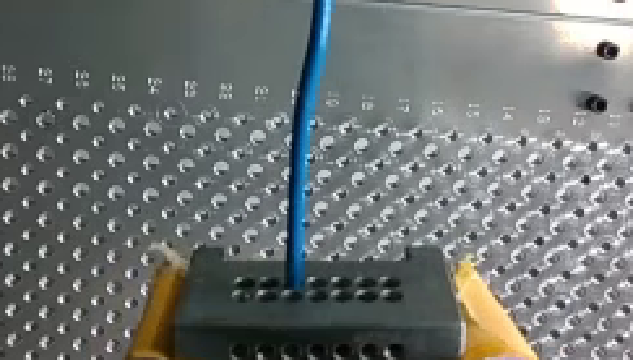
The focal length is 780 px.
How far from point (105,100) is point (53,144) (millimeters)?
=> 41 mm.
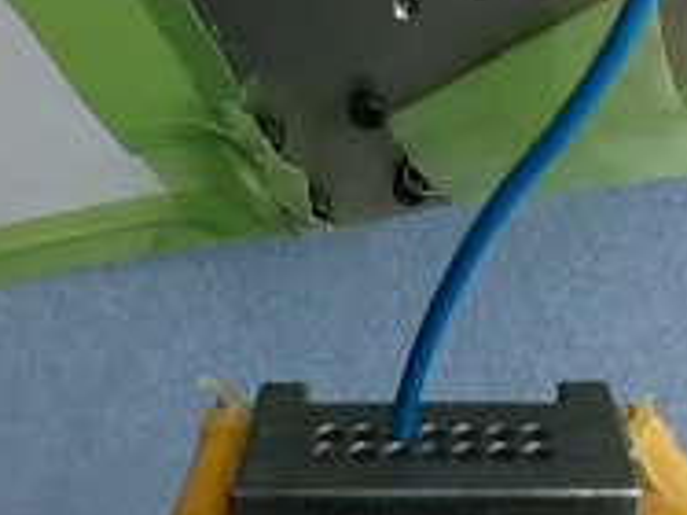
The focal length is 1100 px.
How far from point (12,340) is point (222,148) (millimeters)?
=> 131 mm.
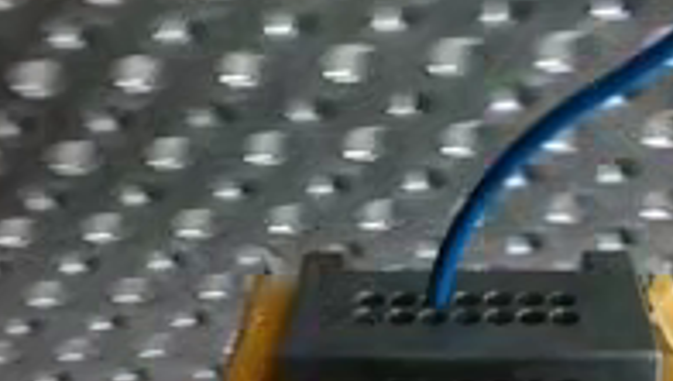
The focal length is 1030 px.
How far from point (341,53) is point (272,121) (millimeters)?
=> 22 mm.
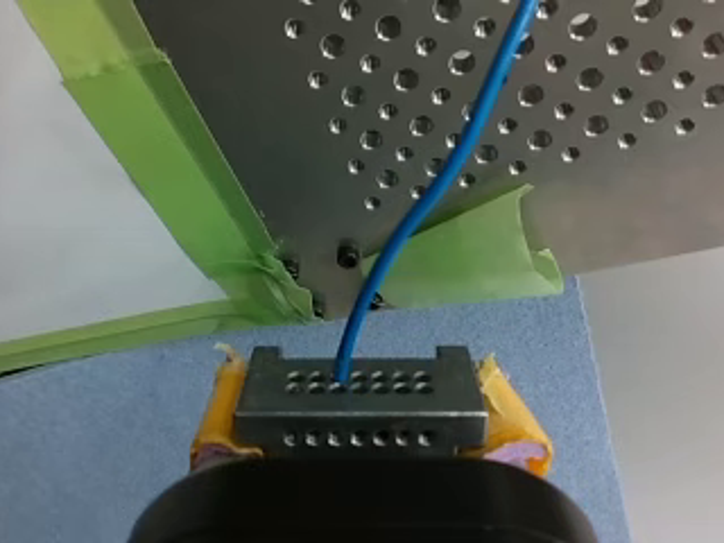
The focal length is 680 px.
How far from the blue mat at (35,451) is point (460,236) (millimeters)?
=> 316 mm.
